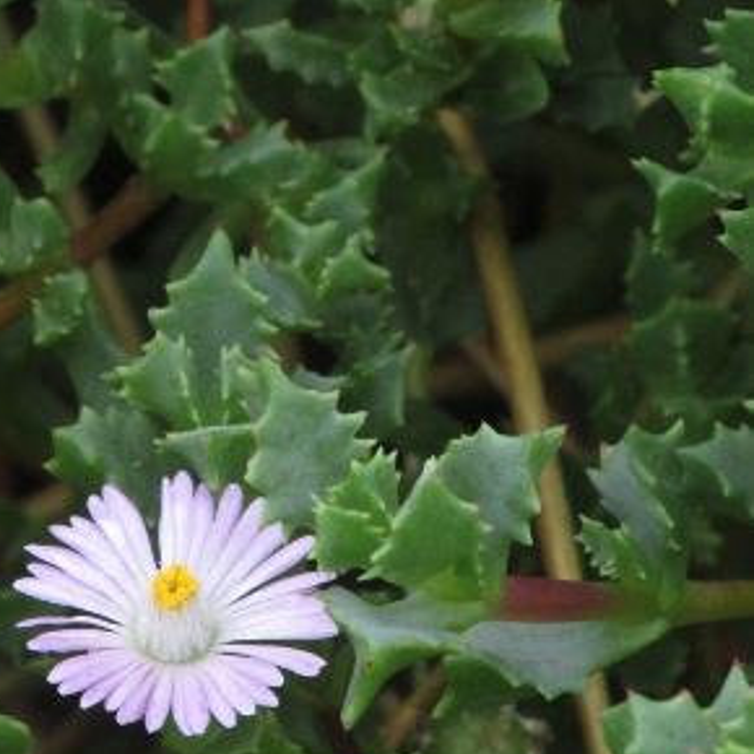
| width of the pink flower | 21 mm |
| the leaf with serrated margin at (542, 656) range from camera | 210 mm |
